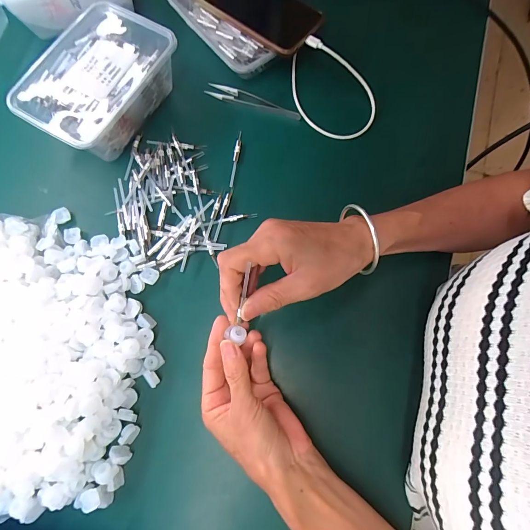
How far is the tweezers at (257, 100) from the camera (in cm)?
40.4
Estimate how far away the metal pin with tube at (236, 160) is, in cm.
38.6
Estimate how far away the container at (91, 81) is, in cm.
37.4
